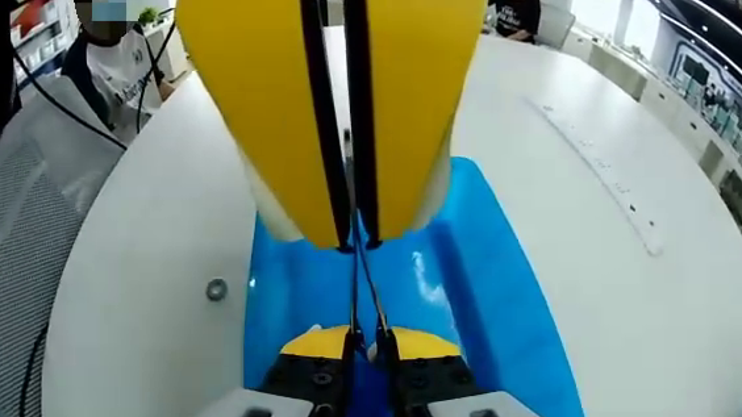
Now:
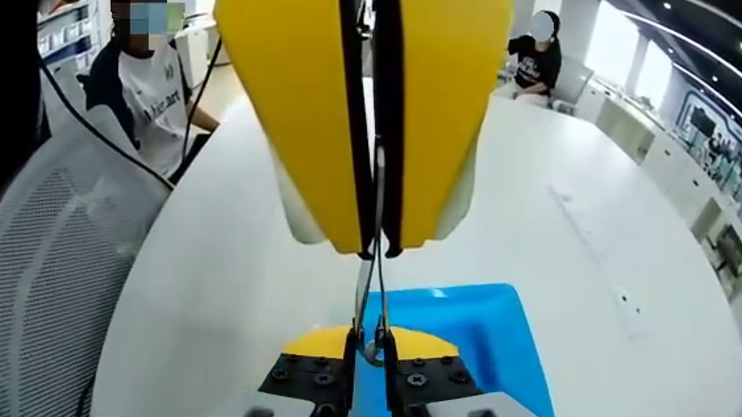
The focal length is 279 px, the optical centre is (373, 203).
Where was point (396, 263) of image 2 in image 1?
hidden
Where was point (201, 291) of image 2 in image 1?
[139, 224]
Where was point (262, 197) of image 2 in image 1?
[207, 132]
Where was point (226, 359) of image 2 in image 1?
[150, 286]
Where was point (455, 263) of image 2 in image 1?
hidden
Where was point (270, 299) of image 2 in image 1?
[198, 219]
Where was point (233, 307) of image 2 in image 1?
[163, 232]
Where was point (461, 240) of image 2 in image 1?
hidden
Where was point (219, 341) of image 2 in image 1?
[146, 268]
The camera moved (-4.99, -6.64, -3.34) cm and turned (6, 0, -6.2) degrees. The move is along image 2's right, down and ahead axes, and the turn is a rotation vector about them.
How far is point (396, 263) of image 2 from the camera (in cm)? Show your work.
Match in image 1: hidden, so can't triangulate
Estimated depth ≈ 26.6 cm
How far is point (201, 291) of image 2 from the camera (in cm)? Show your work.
Match in image 1: (139, 224)
Lens distortion: too large to triangulate
Estimated depth ≈ 21.2 cm
